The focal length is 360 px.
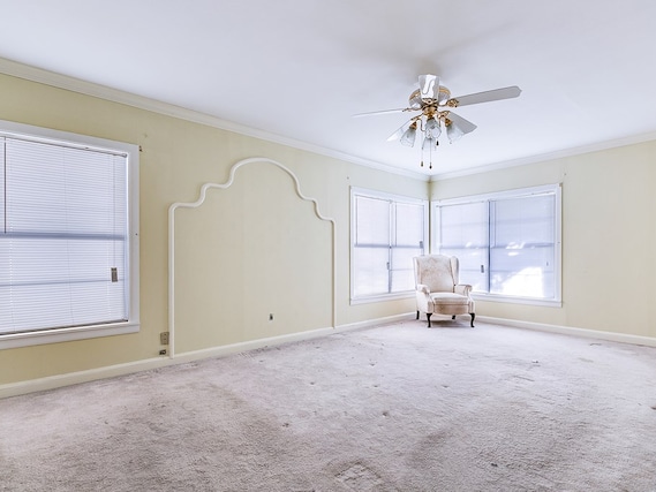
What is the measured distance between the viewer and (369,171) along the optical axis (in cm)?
570

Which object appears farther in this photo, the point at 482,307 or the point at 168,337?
the point at 482,307

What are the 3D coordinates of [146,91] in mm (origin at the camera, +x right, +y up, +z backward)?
(-1654, 1410, -3254)

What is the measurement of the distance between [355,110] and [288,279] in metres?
2.16

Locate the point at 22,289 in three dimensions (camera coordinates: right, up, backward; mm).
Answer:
(-2405, -344, -2790)

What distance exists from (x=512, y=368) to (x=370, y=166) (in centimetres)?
346

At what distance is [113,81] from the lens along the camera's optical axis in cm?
304

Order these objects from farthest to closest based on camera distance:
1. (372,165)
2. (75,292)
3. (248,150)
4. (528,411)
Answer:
1. (372,165)
2. (248,150)
3. (75,292)
4. (528,411)

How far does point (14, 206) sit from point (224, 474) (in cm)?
259

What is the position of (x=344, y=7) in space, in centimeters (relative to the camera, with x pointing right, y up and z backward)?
(9, 142, -214)

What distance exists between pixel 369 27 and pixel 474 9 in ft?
2.06

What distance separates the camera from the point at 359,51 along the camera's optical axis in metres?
2.60

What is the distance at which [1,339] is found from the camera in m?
2.68

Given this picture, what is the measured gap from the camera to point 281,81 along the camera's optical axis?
3.07 metres

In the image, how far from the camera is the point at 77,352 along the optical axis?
300cm

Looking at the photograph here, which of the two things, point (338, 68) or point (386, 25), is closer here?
point (386, 25)

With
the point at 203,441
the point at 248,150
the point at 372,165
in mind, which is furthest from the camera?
the point at 372,165

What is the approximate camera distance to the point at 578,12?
218 cm

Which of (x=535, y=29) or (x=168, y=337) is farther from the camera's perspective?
(x=168, y=337)

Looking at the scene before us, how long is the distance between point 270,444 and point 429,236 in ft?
17.5

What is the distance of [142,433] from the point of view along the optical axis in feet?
7.15

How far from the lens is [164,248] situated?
350 cm

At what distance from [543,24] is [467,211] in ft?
13.6
